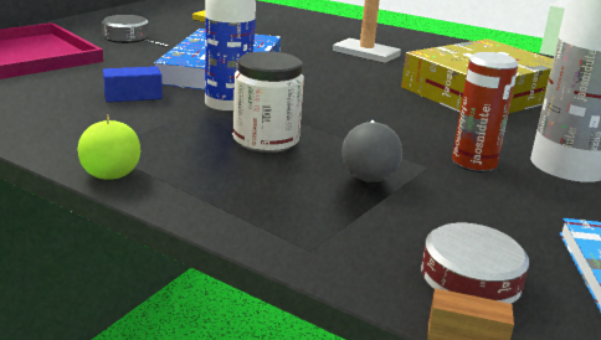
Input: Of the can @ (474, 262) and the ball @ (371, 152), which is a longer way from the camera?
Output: the ball
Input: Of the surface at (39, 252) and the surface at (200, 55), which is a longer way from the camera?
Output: the surface at (39, 252)
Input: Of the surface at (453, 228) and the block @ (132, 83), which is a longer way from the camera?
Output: the block @ (132, 83)
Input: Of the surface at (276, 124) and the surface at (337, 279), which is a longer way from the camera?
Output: the surface at (276, 124)
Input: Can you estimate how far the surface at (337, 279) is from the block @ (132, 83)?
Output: roughly 477 millimeters
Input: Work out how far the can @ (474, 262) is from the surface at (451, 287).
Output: roughly 28 millimeters
